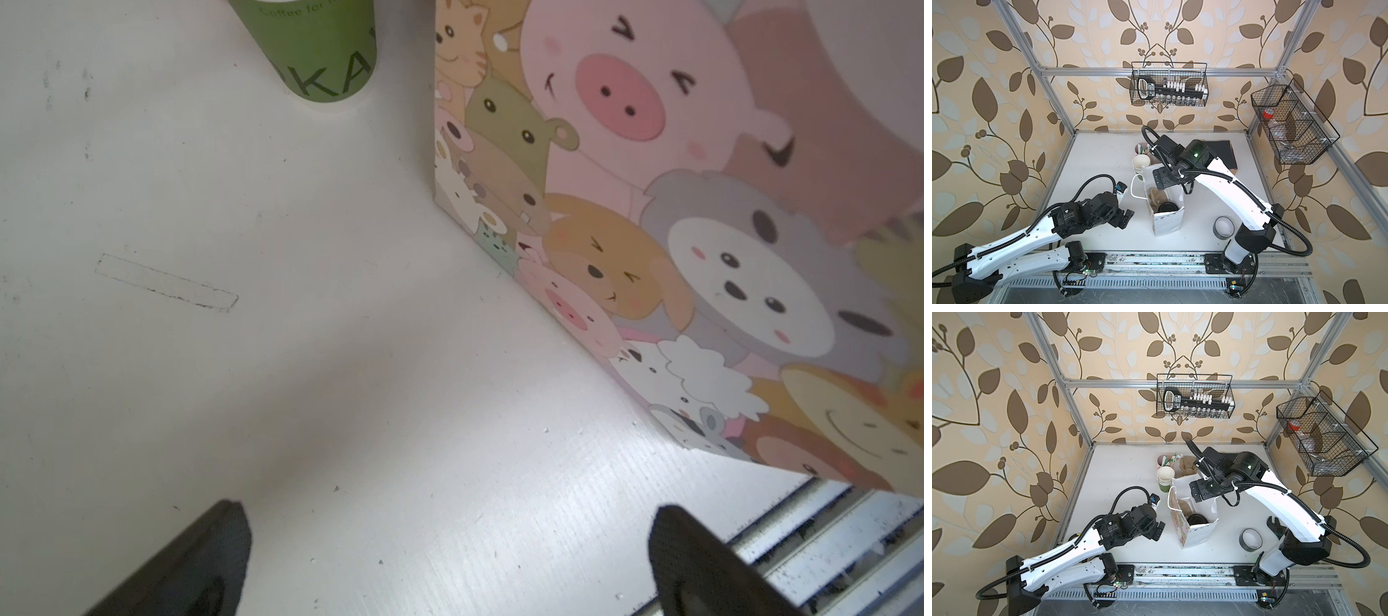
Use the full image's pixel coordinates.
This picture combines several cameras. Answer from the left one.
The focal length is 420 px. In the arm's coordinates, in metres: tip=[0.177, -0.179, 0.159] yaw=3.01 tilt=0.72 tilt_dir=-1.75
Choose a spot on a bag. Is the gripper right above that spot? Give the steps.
Bag: pixel (694, 212)
Going straight down, the gripper lands at: (434, 457)
Offset right in the picture ≈ 0.067 m
Offset up in the picture ≈ 0.074 m
Picture right, in the arm's axes = (cos(yaw), sin(yaw)) = (cos(3.01), sin(3.01)) = (-0.991, 0.131)
Picture up, in the arm's axes = (-sin(yaw), cos(yaw)) = (-0.131, -0.991)
Move = offset right * picture right + offset up * picture up = 0.067 * (-0.991, 0.131) + 0.074 * (-0.131, -0.991) = (-0.076, -0.065) m
Goal = tip + move = (0.177, -0.179) + (-0.076, -0.065) = (0.101, -0.244) m
Length of the move = sqrt((-0.076)^2 + (-0.065)^2) = 0.100 m
Lined up (within 0.02 m)? 0.100 >= 0.02, so no
